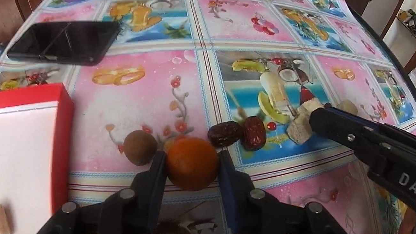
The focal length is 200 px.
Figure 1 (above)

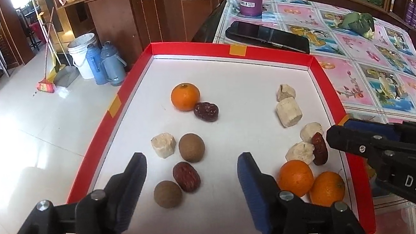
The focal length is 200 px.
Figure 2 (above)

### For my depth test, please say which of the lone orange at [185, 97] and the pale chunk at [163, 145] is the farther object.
the lone orange

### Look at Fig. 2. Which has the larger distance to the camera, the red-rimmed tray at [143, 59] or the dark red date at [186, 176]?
the red-rimmed tray

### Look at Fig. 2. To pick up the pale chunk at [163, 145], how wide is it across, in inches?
around 0.8 inches

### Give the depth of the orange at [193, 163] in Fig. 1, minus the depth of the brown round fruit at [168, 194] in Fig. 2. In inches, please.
-1.4 inches

